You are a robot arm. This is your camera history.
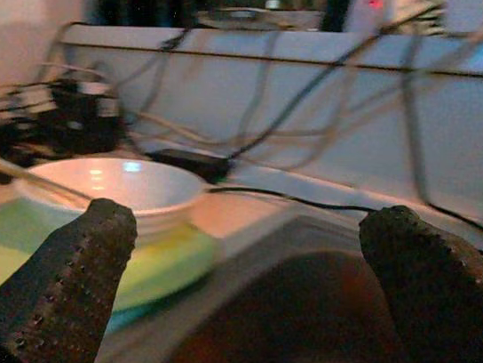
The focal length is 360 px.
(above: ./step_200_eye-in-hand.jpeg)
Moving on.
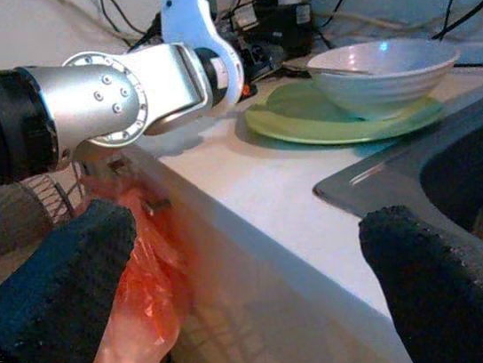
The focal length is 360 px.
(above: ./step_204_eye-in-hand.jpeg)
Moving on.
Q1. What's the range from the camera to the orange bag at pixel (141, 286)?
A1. I'd say 44.5 cm.

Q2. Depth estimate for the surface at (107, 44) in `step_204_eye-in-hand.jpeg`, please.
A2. It's 76.4 cm away.

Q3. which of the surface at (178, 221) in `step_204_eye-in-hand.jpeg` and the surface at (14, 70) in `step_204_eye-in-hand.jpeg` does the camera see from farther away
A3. Looks like the surface at (178, 221) in `step_204_eye-in-hand.jpeg`.

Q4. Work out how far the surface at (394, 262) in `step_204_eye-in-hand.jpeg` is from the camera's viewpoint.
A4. I'd estimate 8.6 cm.

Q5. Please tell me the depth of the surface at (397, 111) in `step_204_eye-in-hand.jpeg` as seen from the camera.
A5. Around 39.9 cm.

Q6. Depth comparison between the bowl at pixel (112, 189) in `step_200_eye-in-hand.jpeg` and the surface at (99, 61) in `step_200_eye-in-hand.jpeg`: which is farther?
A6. The surface at (99, 61) in `step_200_eye-in-hand.jpeg` lies farther out.

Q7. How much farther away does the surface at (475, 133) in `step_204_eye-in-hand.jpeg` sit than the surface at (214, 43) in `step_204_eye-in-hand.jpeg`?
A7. 11.6 cm behind.

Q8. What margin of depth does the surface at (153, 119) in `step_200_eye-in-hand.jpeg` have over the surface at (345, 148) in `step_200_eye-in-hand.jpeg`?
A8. Approximately 17.7 cm.

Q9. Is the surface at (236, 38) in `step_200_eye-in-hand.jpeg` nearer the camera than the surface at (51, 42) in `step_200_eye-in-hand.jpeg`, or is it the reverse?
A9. The surface at (236, 38) in `step_200_eye-in-hand.jpeg` is closer to the camera.

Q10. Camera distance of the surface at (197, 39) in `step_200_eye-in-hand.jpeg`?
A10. 57.0 cm.

